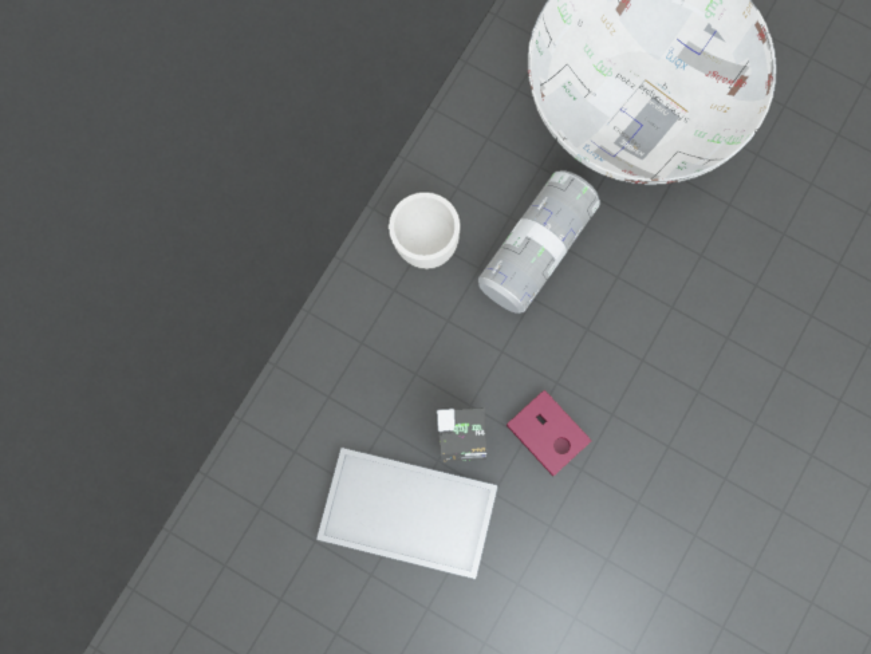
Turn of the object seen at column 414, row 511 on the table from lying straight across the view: 14°
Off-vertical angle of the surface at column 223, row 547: 90°
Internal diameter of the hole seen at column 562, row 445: 0.016 m
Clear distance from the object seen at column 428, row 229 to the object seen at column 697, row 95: 0.112 m
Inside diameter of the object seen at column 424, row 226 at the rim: 0.057 m
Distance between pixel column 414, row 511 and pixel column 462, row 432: 0.121 m
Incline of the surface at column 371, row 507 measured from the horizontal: 0°
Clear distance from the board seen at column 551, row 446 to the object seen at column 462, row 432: 0.021 m
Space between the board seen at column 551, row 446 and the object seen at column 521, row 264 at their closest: 0.075 m
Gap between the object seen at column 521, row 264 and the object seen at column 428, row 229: 0.035 m
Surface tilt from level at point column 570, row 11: 55°
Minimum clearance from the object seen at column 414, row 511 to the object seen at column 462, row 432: 0.010 m
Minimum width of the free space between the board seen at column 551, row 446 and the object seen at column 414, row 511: 0.044 m
